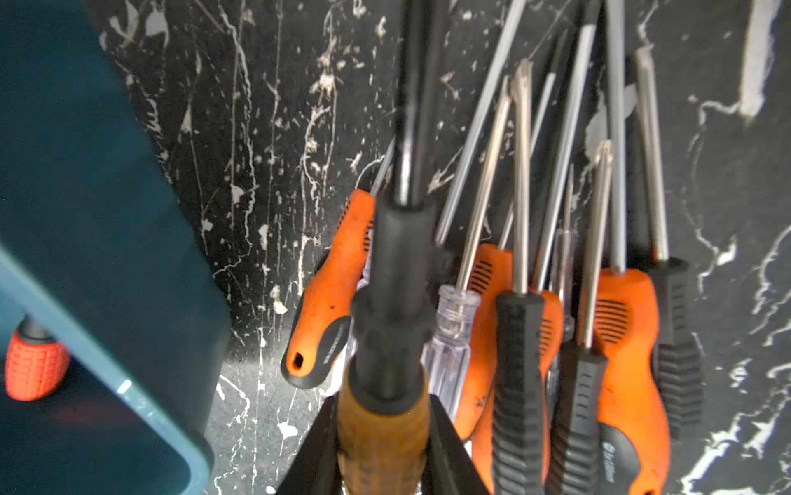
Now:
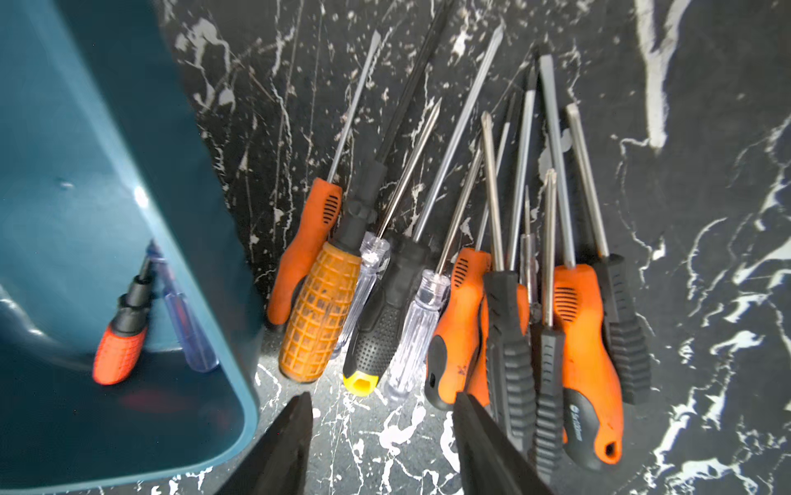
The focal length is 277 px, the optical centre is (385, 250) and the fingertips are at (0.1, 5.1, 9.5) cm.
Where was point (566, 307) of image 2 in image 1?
[610, 326]
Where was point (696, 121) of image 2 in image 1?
out of view
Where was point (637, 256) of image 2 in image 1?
[699, 259]
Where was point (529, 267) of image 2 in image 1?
[564, 272]
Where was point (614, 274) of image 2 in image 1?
[675, 284]
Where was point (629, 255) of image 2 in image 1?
[692, 259]
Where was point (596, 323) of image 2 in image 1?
[647, 348]
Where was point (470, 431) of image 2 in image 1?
out of view
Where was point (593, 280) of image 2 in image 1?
[648, 293]
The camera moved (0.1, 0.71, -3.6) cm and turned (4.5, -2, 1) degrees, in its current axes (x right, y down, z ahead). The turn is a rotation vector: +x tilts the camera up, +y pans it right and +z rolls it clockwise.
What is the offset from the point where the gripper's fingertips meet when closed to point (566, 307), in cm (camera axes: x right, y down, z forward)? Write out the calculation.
Match in image 1: (610, 326)
Lens distortion: small
Without the rotation = (610, 326) rotated by (-4.5, 2, -1) degrees = (634, 348)
Disparity in x = 634 - 566 = 68 px
Pixels from centre = 634 - 385 = 249 px
Depth = (focal length * move right - pixels from centre * move ahead) / disparity = (277 * 0.1 - 249 * (-3.6)) / 68 = (27.7 - (-896.4)) / 68 = 924.1 / 68 = 13.6 cm
Right of the camera ≈ 8.9 cm
Down from the camera ≈ 2.6 cm
Offset = (right, down, depth) - fingertips = (8.9, 2.6, 13.6) - (0.1, 5.1, 9.5) = (8.8, -2.5, 4.1) cm
If I closed now, would that point be between the fingertips? no
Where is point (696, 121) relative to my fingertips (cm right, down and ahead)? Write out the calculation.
Match in image 1: out of view, so can't triangulate
Depth by eye ≈ 12.9 cm
Right of the camera ≈ 14.5 cm
Down from the camera ≈ -5.6 cm
Offset = (right, down, depth) - fingertips = (14.5, -5.6, 12.9) - (0.1, 5.1, 9.5) = (14.4, -10.7, 3.4) cm
If I closed now, would that point be between the fingertips? no
